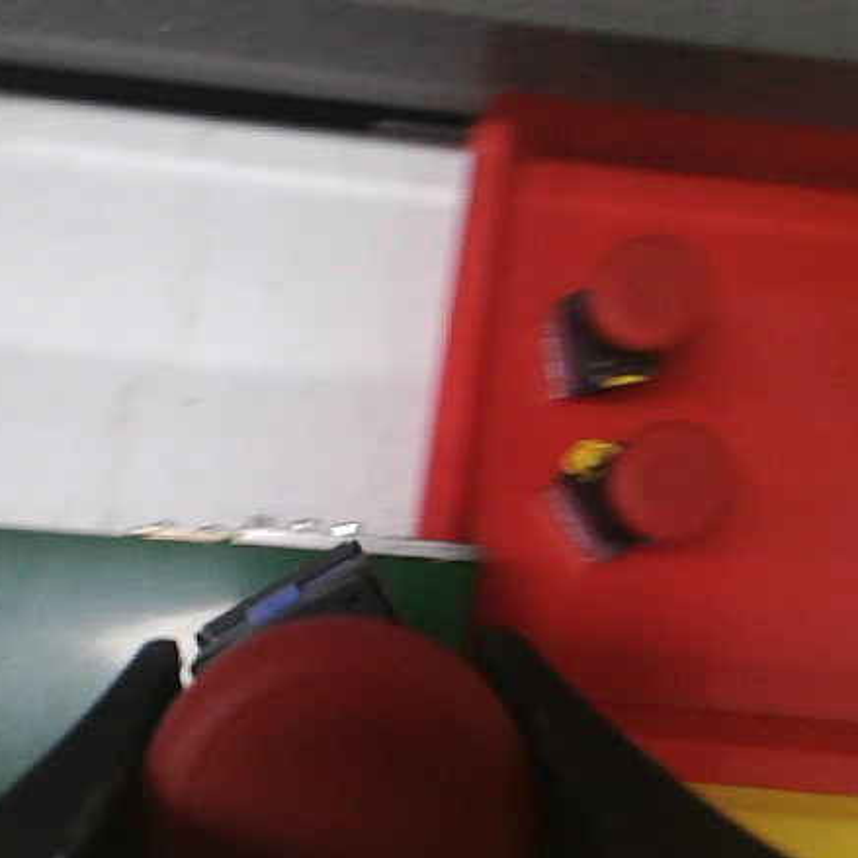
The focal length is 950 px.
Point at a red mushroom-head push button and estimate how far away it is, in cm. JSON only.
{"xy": [335, 782], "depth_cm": 8.1}
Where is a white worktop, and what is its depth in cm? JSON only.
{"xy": [77, 333], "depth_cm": 38.2}
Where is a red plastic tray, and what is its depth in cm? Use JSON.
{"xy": [839, 569], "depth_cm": 36.1}
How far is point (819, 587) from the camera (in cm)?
36.0
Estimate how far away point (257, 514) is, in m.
0.37
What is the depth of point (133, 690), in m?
0.10
